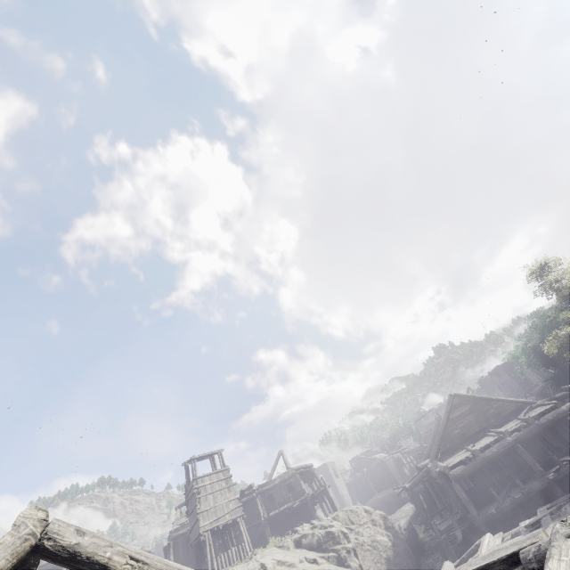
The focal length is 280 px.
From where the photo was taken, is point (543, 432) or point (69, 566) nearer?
point (69, 566)

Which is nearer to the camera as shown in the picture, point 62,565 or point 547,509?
point 62,565

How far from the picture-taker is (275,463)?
36.4 metres

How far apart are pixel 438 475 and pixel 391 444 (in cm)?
6073

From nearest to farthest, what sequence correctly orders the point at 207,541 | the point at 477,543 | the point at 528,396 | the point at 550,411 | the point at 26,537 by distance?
the point at 26,537, the point at 477,543, the point at 550,411, the point at 207,541, the point at 528,396

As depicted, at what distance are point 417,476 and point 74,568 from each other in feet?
87.6

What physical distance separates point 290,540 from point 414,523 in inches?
1008

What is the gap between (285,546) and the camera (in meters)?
19.2

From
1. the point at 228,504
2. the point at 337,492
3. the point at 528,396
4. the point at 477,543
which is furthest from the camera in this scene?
the point at 337,492

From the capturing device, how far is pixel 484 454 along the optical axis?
17.9 meters

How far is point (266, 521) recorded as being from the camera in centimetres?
2820

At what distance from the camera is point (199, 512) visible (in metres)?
22.9

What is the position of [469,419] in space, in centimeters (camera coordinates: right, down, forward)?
(1372, 1002, 2116)

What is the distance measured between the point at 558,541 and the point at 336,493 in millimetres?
85807

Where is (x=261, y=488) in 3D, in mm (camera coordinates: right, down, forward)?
(-2653, 22872, 32031)

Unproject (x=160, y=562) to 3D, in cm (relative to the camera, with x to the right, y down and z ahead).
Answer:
(-201, 450, 462)

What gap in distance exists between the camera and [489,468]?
750 inches

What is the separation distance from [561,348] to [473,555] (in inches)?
547

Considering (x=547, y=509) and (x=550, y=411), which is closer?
(x=547, y=509)

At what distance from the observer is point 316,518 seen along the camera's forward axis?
81.0 feet

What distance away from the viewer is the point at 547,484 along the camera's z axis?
52.9 ft

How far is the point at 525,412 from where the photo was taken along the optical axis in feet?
65.2

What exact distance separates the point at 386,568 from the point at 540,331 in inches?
1020
